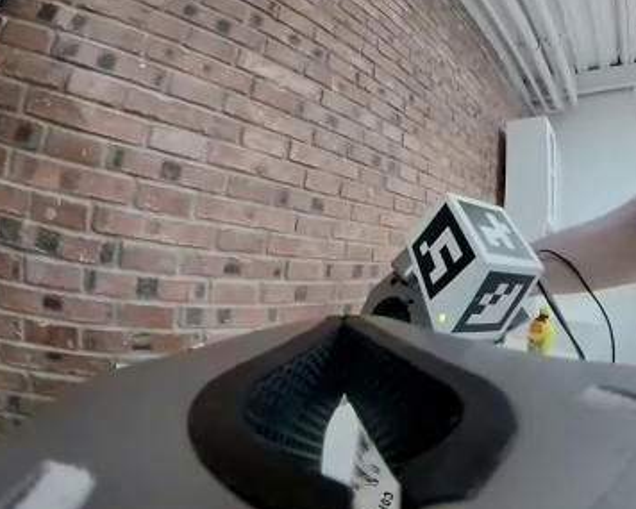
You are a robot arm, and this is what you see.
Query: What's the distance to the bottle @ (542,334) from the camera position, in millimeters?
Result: About 576 mm
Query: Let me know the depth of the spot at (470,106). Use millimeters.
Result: About 1176 mm
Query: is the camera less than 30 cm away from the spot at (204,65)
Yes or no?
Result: No
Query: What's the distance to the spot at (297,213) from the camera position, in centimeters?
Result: About 68.0 cm
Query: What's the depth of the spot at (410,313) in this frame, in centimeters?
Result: About 24.0 cm
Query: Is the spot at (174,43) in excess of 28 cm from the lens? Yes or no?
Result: Yes
